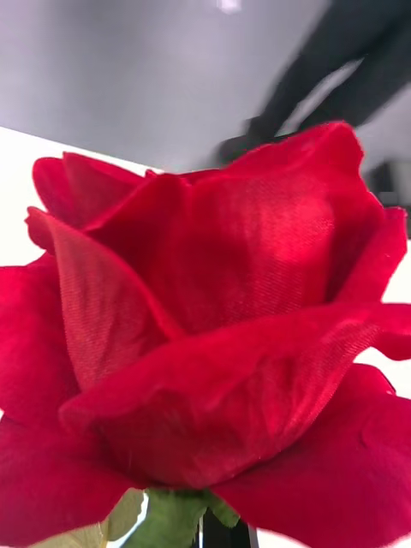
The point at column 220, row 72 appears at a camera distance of 64 in.
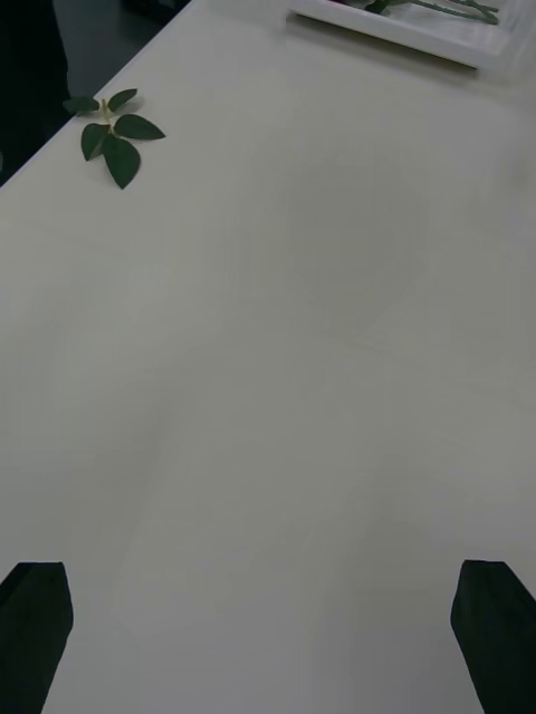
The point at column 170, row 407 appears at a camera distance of 14 in.
